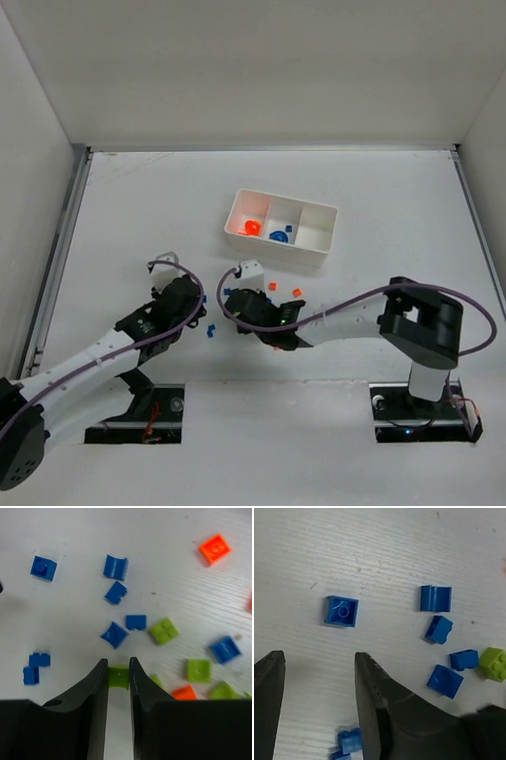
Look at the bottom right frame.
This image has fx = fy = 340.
[INFO] width of the lone blue cube at [341, 611] (cm): 1.7
[INFO] depth to the lone blue cube at [341, 611] (cm): 19.0
